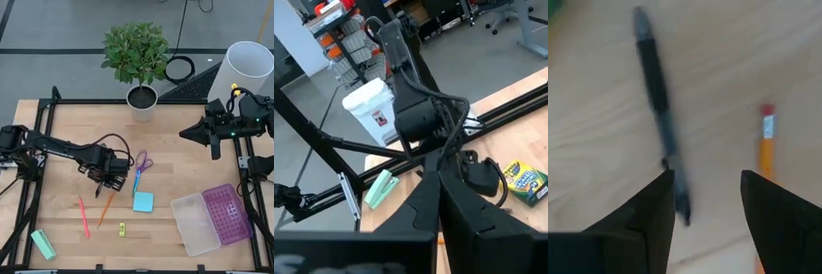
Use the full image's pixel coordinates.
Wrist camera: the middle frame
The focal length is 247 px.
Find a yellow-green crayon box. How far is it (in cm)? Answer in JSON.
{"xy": [526, 183], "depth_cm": 52.6}
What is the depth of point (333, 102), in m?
4.481
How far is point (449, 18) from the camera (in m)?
4.335
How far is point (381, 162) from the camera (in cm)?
87.0
